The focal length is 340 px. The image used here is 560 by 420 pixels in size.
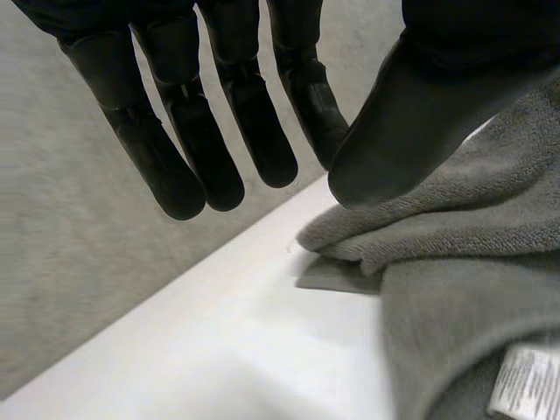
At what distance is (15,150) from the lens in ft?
1.559

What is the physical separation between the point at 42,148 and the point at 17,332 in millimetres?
265

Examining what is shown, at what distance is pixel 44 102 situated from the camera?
495mm

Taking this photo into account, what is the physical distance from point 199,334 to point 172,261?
0.213m

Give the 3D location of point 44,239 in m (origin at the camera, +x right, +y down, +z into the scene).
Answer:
(-0.346, 0.039, 0.497)

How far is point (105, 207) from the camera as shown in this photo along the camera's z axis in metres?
0.547

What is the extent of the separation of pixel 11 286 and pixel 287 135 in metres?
0.565

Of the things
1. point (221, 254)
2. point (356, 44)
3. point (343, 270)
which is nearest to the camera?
point (343, 270)

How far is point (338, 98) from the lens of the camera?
88.0 cm

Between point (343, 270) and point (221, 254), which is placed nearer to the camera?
point (343, 270)

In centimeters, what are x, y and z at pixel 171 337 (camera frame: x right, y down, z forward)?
(-14.6, 16.5, 45.4)

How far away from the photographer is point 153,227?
595mm

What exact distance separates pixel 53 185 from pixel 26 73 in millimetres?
161

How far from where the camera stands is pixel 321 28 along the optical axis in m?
0.833

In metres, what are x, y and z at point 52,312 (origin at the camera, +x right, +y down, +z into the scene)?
(-0.338, 0.148, 0.505)

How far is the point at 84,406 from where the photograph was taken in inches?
15.46

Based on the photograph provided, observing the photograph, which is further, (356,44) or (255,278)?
(356,44)

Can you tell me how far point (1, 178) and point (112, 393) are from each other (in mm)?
326

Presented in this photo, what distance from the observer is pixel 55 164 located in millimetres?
505

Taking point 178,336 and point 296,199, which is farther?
point 296,199

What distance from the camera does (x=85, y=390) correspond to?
0.419 m

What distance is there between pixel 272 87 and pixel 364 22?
405mm

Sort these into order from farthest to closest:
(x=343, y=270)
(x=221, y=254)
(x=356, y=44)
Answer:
(x=356, y=44)
(x=221, y=254)
(x=343, y=270)
